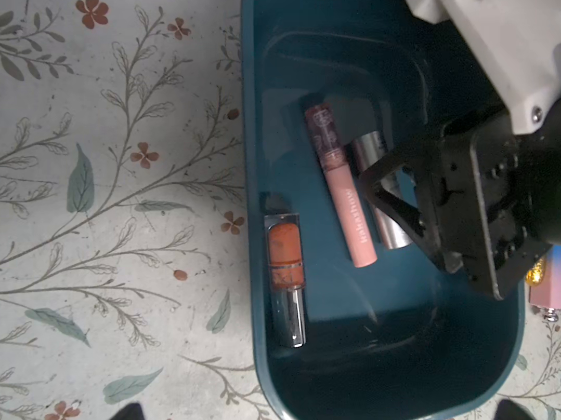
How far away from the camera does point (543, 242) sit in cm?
13.8

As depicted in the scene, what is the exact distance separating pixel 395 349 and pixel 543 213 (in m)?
0.147

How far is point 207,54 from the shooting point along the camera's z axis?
0.226 metres

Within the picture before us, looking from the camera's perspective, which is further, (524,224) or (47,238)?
(47,238)

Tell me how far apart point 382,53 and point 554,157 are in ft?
0.522

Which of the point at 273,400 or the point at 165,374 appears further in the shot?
the point at 165,374

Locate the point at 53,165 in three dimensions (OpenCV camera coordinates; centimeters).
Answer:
(-12.1, -2.2, 20.5)

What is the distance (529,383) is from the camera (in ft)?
0.899

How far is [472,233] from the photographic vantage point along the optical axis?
133mm

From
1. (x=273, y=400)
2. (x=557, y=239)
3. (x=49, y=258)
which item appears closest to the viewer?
(x=557, y=239)

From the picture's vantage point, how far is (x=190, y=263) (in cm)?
21.8

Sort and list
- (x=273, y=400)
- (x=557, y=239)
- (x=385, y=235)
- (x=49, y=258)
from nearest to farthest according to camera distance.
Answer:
(x=557, y=239) < (x=273, y=400) < (x=49, y=258) < (x=385, y=235)

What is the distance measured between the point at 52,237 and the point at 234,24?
0.520ft

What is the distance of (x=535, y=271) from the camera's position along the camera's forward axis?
260 millimetres

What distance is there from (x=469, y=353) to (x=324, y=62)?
20.6 cm

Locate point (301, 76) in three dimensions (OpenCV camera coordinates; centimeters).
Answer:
(1.5, -8.3, 23.5)

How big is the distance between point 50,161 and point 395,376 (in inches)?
9.17

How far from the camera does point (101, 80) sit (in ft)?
0.696

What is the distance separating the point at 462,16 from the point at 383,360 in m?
0.195

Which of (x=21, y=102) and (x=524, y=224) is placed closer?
(x=524, y=224)

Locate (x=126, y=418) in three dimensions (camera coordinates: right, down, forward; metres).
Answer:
(-0.037, 0.048, 0.089)

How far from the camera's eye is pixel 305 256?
0.231 meters

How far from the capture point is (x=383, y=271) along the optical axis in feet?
0.798
